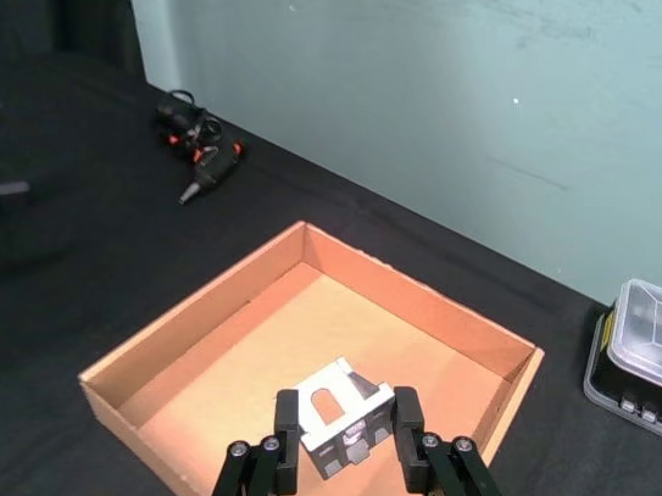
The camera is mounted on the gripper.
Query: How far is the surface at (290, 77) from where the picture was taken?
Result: 863 mm.
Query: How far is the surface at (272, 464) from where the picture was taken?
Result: 129 mm.
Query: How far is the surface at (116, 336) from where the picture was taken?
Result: 329 mm.
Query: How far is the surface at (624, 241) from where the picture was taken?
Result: 643 mm.
